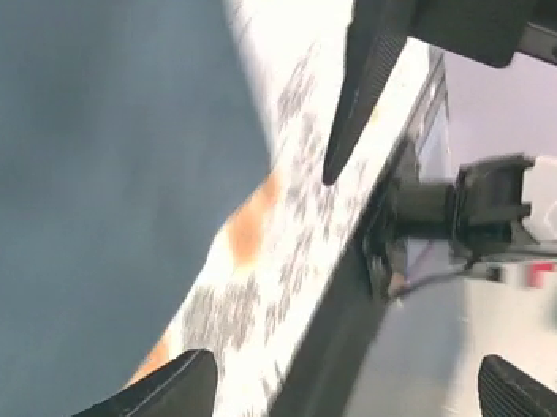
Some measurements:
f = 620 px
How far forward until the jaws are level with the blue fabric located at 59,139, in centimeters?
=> 8.0 cm
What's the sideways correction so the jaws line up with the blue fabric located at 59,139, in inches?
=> left: 3.6 in
